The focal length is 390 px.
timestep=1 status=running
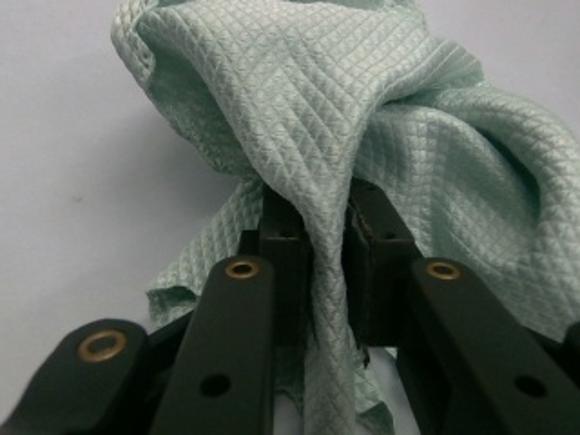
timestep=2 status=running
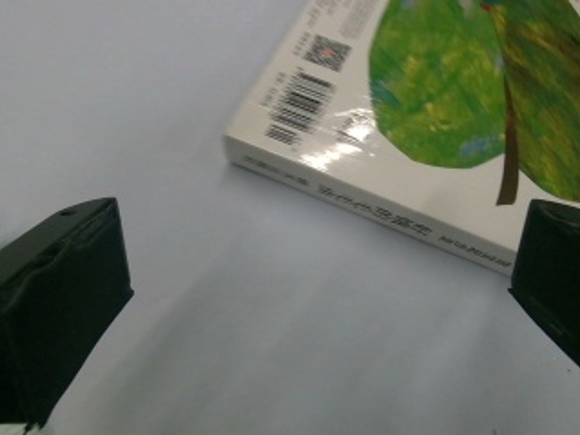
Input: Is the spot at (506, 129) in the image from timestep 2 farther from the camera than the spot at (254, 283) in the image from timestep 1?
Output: yes
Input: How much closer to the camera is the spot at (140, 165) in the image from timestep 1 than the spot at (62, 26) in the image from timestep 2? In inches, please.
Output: 1.9
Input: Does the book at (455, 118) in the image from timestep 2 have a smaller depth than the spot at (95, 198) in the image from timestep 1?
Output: no
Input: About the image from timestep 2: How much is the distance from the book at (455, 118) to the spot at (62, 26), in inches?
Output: 6.6
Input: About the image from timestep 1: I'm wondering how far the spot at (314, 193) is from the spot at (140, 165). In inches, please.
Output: 2.7
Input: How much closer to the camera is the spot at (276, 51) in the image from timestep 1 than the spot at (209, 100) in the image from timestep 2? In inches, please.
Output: 2.9
